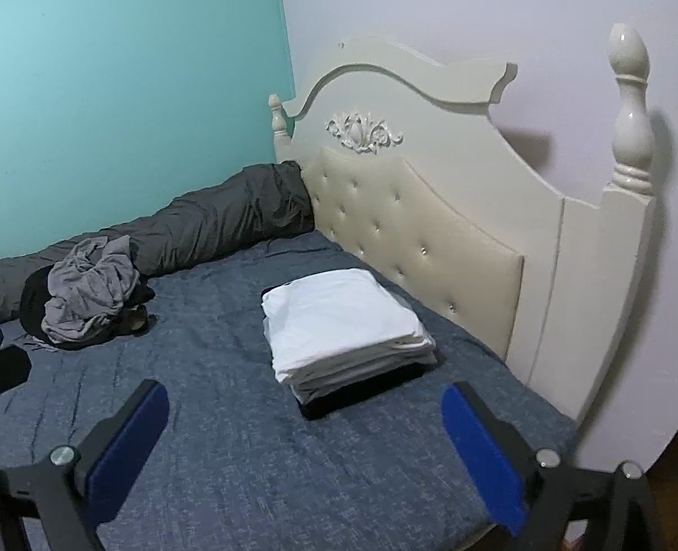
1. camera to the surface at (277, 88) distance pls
Around 52.1 inches
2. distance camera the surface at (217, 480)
Around 17.1 inches
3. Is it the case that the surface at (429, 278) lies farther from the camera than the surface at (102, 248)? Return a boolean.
False
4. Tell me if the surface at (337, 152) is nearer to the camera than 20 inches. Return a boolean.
False
